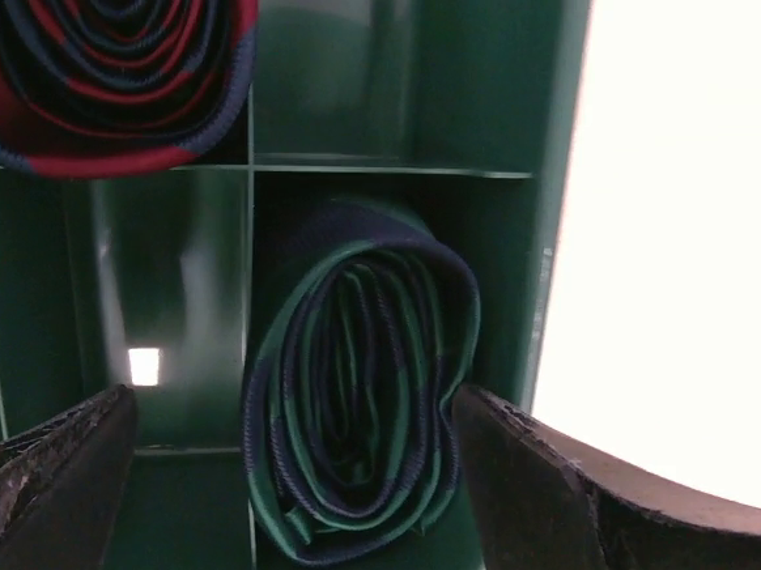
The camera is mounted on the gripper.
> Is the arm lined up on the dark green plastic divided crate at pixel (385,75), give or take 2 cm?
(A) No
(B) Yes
A
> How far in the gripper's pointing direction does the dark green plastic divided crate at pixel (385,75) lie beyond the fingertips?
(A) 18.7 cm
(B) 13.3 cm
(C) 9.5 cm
C
